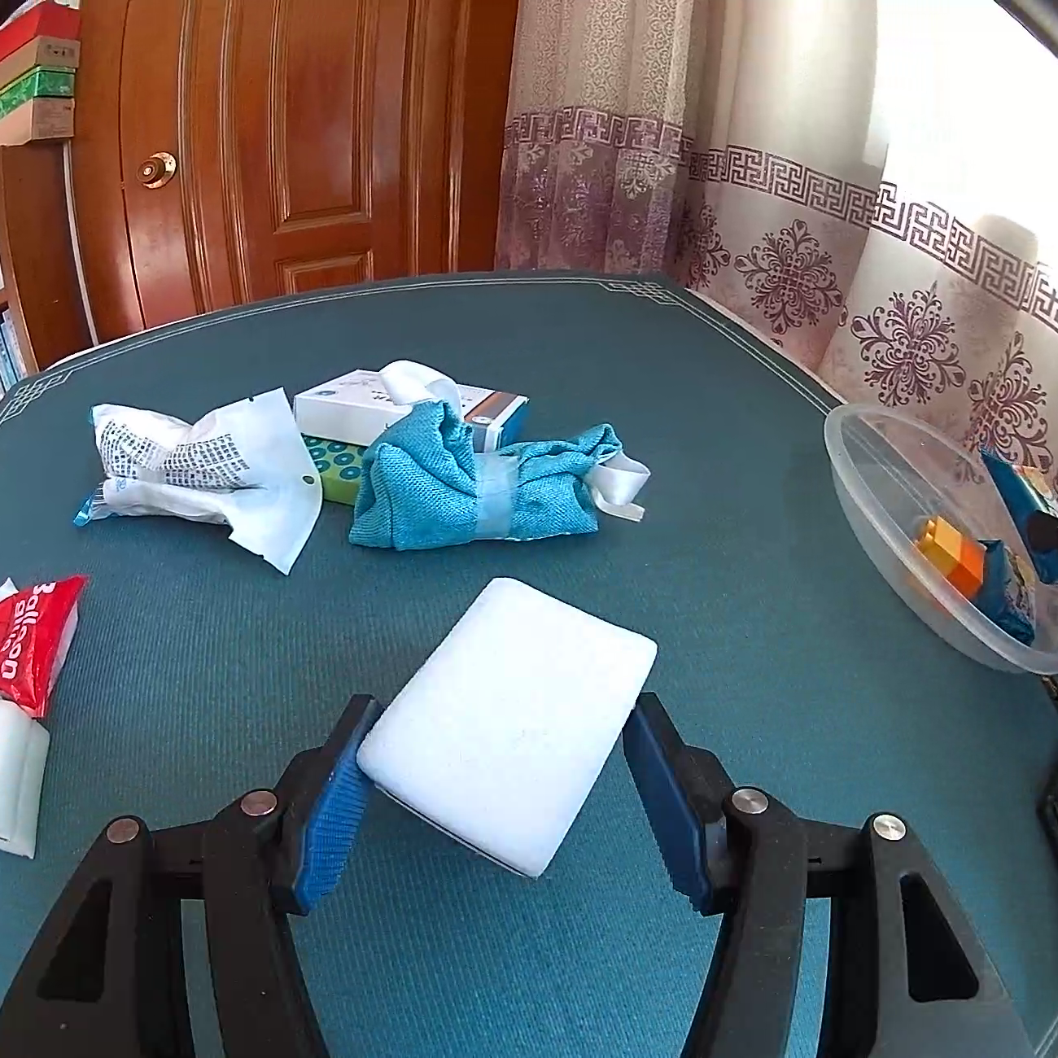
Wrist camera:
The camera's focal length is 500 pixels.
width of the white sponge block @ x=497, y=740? 4.4 cm
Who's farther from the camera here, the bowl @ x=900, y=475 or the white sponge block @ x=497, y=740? the bowl
